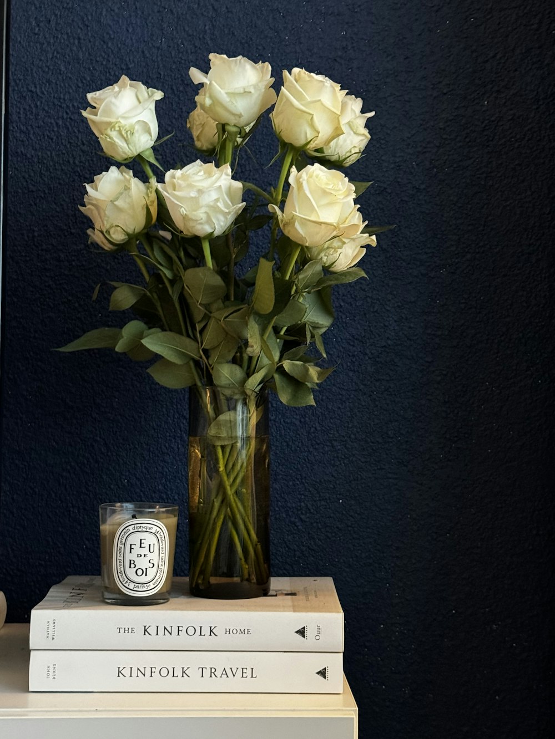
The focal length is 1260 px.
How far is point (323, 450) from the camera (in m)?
1.43
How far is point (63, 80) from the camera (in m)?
1.45
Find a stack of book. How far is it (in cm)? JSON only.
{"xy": [188, 642], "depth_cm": 115.2}
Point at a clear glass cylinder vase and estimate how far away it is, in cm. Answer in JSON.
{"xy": [228, 494], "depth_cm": 120.4}
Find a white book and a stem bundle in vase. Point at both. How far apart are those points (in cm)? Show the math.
White book: pixel (192, 620), depth ≈ 115.3 cm
Stem bundle in vase: pixel (213, 283), depth ≈ 119.2 cm
Offset in the image plane ≈ 31.2 cm
Depth offset = 119.2 − 115.3 = 3.9 cm
Distance = √(offset in the image plane² + depth offset²) = √(31.2² + 3.9²) = 31.4 cm
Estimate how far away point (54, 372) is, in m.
1.43
